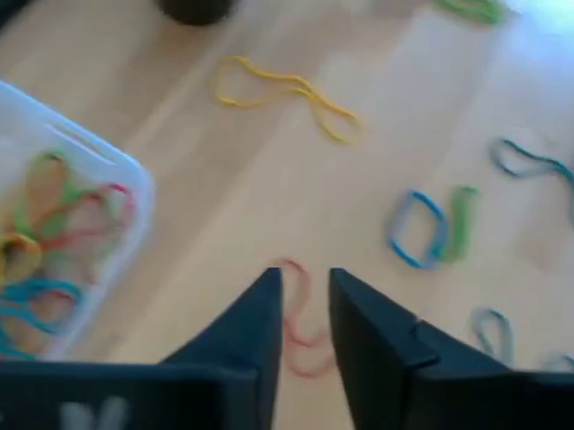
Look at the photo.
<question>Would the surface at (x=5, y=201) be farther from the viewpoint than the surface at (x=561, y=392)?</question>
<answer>yep</answer>
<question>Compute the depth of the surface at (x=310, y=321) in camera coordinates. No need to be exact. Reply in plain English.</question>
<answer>Roughly 31 cm.</answer>
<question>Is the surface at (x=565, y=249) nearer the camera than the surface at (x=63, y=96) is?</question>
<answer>nope</answer>
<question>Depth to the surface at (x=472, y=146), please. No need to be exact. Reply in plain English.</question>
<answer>I'd say 39 cm.</answer>
